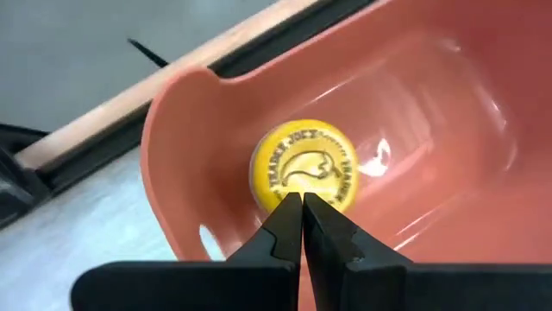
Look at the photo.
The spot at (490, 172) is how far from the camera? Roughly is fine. about 24 cm
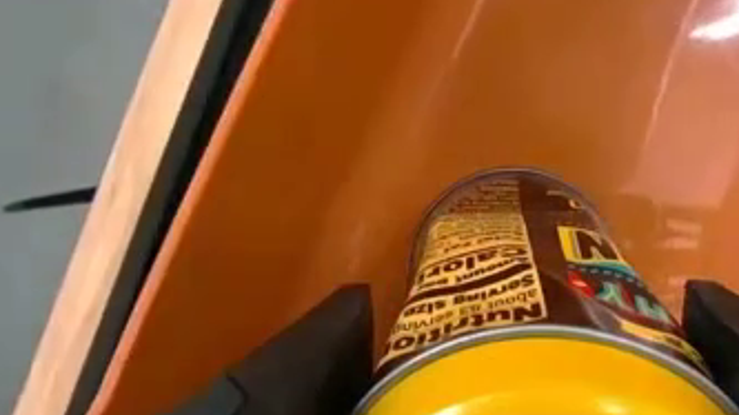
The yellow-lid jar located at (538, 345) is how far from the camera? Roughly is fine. about 7 cm
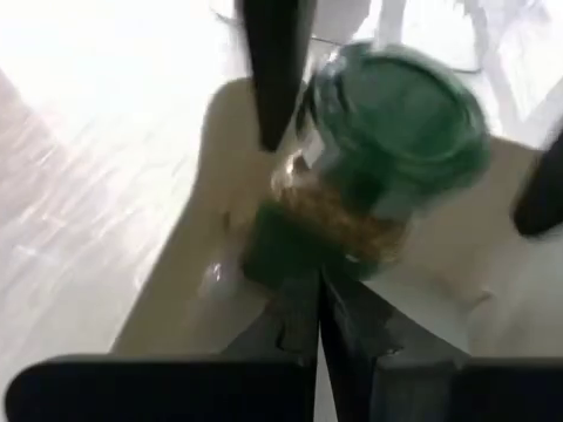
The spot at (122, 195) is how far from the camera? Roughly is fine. about 20 cm
